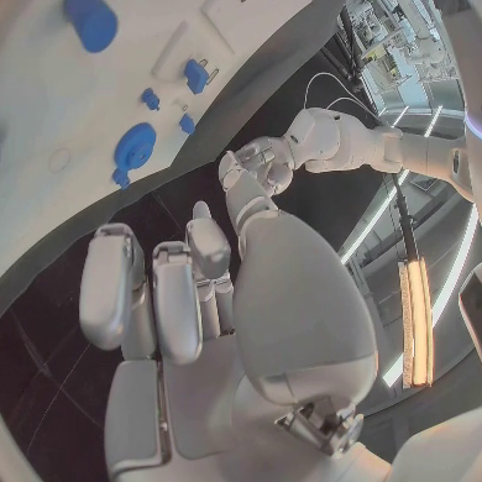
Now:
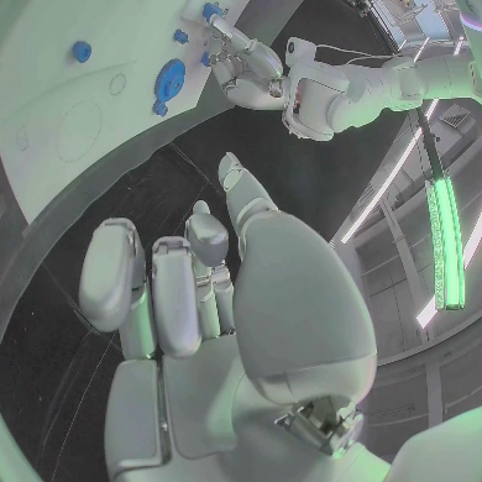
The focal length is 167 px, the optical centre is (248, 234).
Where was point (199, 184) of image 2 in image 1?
[170, 232]
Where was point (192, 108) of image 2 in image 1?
[165, 168]
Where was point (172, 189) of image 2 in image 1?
[139, 235]
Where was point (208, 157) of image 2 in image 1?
[181, 205]
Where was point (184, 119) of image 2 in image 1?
[155, 178]
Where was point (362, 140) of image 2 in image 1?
[338, 206]
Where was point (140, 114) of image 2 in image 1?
[95, 183]
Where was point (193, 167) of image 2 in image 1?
[164, 214]
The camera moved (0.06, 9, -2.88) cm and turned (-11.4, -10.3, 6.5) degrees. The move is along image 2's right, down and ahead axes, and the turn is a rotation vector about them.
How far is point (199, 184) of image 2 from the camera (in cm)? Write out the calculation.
Match in image 1: (170, 232)
Lens distortion: too large to triangulate
Depth by eye ~ 87.9 cm
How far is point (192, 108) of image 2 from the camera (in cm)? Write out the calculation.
Match in image 1: (165, 168)
Lens distortion: too large to triangulate
Depth by eye ~ 36.7 cm
